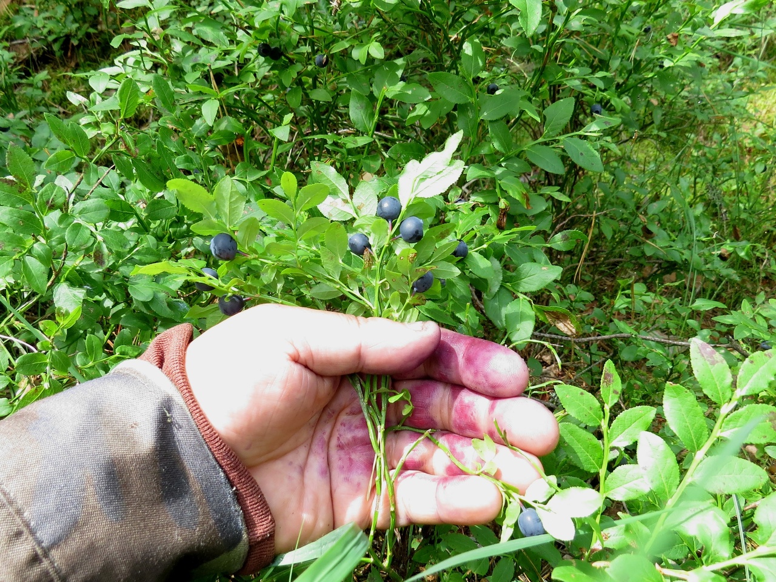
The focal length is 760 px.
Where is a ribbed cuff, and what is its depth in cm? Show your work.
Position in the image: (221, 451)
Endpoints: (163, 333), (270, 561)
Span in pixels = √((270 − 163)² + (561 − 333)²) = 252 px
Real span ≈ 10.0 cm
Depth = focal length × real span / span in pixels = 760 × 10.0 / 252 = 30.2 cm
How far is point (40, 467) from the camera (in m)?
0.270
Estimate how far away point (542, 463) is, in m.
0.298
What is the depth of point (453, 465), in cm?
32.1
